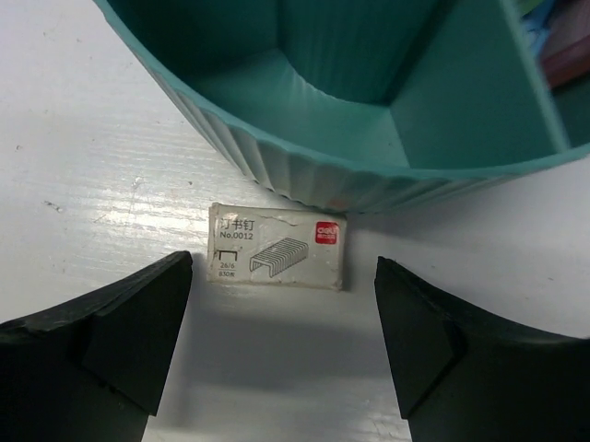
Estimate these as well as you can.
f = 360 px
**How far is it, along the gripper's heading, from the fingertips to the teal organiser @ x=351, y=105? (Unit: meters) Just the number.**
0.038

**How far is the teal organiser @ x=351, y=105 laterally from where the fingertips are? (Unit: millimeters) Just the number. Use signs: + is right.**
+27

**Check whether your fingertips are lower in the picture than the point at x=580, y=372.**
no

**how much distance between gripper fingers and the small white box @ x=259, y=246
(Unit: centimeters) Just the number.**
1.5

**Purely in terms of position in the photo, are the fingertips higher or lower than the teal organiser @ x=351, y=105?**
lower

